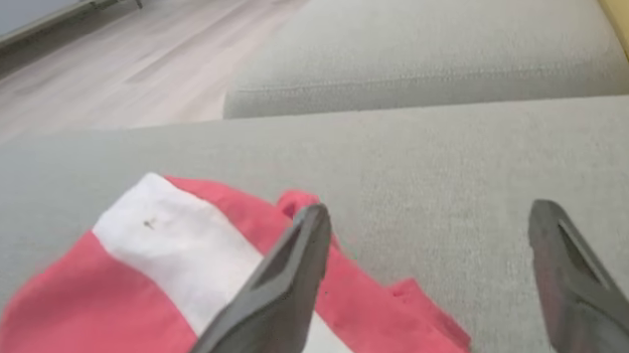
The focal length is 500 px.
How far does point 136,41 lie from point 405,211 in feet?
8.17

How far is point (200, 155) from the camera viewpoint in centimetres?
45.9

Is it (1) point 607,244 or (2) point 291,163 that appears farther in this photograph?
(2) point 291,163

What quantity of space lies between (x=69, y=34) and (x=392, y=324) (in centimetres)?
321.4

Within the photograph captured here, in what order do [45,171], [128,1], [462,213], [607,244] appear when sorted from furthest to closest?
1. [128,1]
2. [45,171]
3. [462,213]
4. [607,244]

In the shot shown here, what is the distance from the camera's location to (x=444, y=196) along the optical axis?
1.009 feet

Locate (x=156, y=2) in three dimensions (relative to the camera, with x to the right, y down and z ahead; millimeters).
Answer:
(-957, -1082, 3337)

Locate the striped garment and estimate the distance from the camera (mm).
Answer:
[80,320], 214 mm

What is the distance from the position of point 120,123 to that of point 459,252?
61.69 inches

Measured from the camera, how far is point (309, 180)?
1.203ft

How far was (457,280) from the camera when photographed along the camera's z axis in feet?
0.81

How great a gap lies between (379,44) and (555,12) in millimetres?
250

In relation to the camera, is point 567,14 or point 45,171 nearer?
point 45,171

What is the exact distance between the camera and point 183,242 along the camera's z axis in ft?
0.69

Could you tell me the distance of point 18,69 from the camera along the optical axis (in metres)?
2.54

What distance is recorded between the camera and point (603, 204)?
26.0cm

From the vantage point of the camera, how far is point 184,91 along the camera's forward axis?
1.80 m

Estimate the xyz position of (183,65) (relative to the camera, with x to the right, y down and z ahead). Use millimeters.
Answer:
(-488, -425, 2048)
